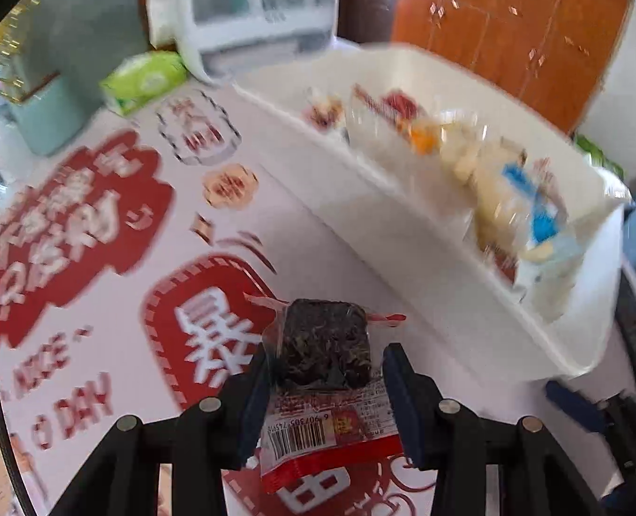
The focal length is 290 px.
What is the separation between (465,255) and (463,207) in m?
0.037

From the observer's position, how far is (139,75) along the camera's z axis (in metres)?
0.324

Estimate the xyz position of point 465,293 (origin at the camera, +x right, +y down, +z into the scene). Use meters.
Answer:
(0.072, 0.016, 0.128)

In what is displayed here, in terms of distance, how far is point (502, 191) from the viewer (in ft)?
0.504

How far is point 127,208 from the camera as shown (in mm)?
240

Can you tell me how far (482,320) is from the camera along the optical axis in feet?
0.416

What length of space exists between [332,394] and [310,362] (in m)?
0.017

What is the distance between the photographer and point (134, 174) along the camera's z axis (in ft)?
0.880

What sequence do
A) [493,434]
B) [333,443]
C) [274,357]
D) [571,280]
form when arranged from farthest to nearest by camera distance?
[571,280] → [274,357] → [333,443] → [493,434]

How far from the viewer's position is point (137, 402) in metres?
0.150

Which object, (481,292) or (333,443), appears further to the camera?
(481,292)

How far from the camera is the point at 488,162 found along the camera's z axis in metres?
0.164

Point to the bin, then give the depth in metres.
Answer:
[421, 241], 0.136 metres

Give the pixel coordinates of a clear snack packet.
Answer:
(327, 429)

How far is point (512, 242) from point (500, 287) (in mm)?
78

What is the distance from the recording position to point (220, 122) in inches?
12.42

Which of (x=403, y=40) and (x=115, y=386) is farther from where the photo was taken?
(x=403, y=40)

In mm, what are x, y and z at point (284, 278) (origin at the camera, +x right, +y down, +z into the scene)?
(-23, 14, 204)

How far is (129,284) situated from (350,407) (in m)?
0.193
